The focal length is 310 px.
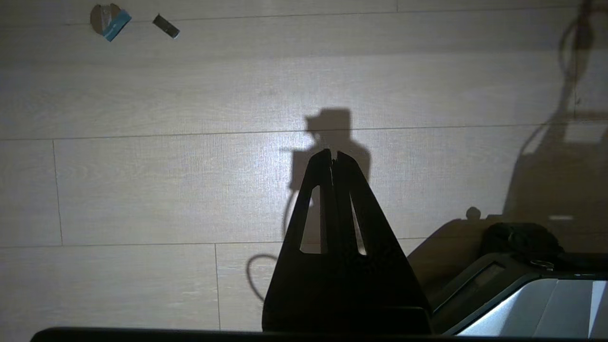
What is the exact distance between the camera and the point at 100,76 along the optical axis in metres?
0.54

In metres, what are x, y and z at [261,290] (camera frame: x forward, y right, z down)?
(0.567, -0.081, 0.214)

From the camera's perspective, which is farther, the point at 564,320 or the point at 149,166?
the point at 149,166

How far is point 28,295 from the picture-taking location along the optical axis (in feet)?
1.89

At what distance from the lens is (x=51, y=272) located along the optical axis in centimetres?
57.1

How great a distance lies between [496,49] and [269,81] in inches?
15.72

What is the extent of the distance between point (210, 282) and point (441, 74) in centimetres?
55.9

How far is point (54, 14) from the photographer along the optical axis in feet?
1.76

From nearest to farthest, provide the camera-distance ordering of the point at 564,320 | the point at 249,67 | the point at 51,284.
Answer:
the point at 564,320 < the point at 249,67 < the point at 51,284

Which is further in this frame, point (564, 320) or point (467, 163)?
point (467, 163)

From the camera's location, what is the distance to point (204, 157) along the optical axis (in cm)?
54.9

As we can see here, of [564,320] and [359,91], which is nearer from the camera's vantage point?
[564,320]

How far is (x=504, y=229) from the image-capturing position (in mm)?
486

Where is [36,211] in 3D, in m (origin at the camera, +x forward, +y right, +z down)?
(0.563, -0.499, 0.068)

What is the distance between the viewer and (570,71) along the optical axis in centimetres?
53.3

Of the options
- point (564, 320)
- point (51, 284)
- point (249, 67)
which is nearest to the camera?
point (564, 320)

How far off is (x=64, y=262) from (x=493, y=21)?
0.89 m

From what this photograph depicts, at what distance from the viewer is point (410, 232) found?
1.829ft

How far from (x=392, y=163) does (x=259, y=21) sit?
13.40 inches

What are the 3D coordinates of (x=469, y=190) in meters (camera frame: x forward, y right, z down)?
(0.551, 0.294, 0.029)

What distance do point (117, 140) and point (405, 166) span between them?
1.701 ft

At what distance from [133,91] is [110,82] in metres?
0.04

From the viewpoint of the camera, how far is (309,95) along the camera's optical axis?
541 millimetres
